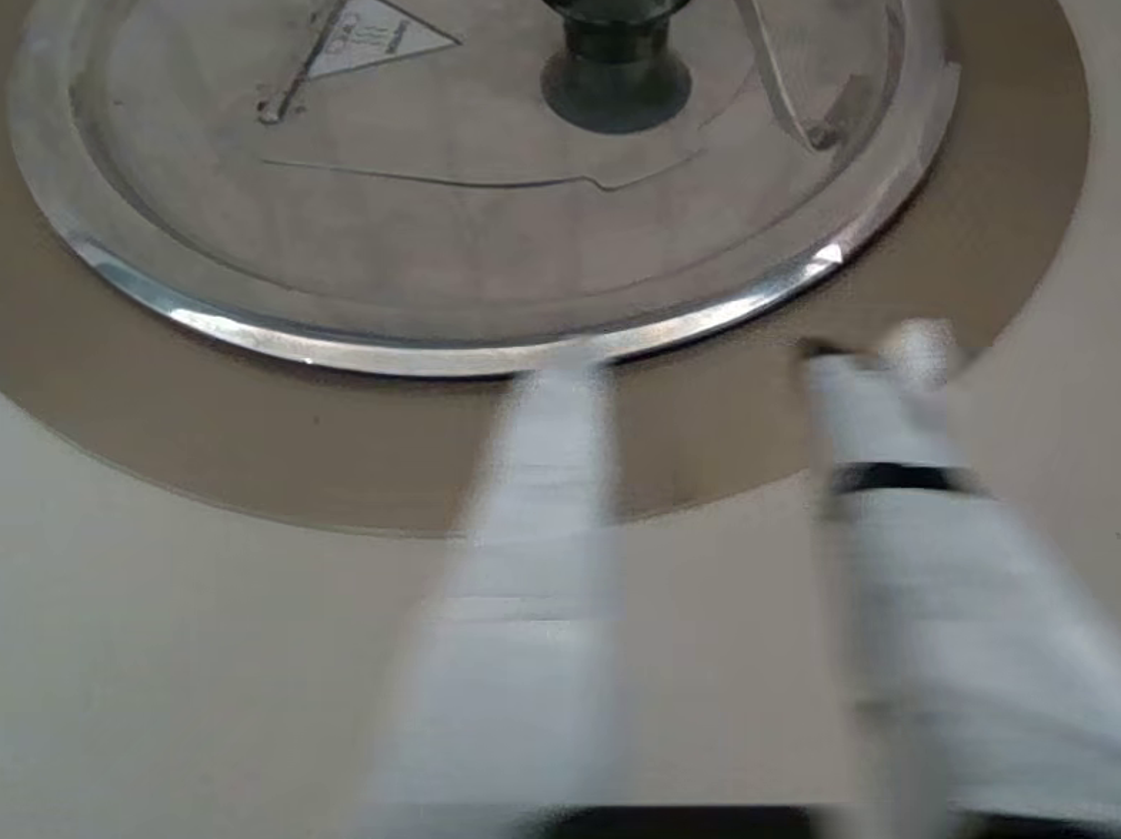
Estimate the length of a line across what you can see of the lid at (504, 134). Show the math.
Actual span: about 22.9 cm
Edges: (10, 134), (944, 134)
Apparent span = 944 - 10 = 934 px
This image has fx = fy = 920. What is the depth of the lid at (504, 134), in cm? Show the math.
Depth = focal length * actual span / apparent span = 920 * 22.9 / 934 = 22.6 cm
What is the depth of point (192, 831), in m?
0.141
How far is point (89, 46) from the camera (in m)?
0.244
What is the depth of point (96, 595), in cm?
16.4
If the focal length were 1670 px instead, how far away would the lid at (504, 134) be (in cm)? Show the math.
Depth = focal length * actual span / apparent span = 1670 * 22.9 / 934 = 40.9 cm
